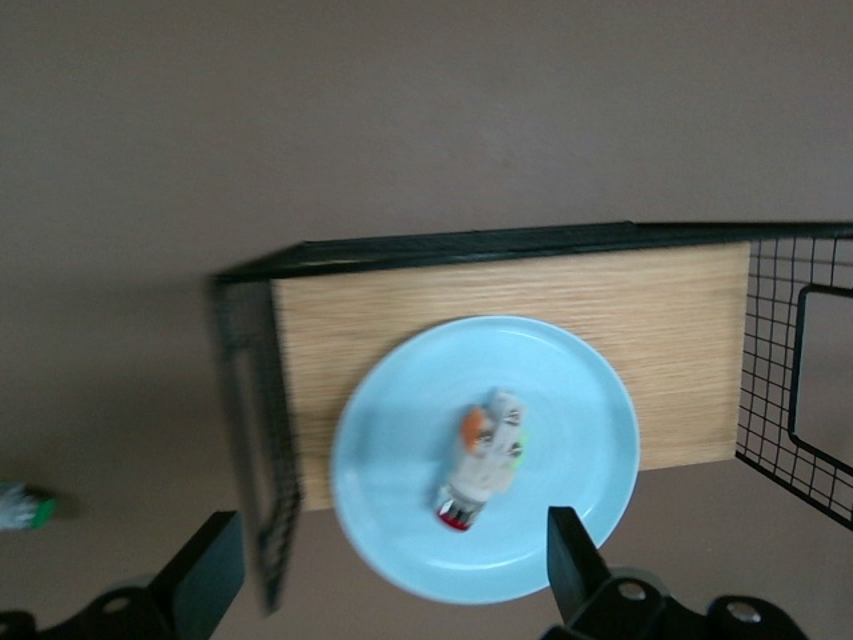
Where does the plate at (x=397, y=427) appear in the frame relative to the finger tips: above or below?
Above.
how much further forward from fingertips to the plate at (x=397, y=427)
About 143 millimetres.
